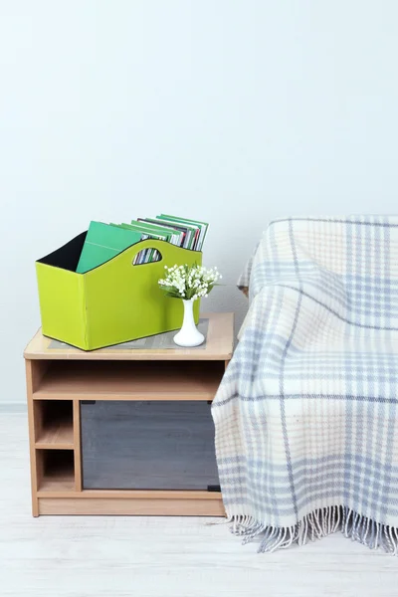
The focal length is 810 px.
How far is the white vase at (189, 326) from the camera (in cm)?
196.2
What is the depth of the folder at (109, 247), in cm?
208.8
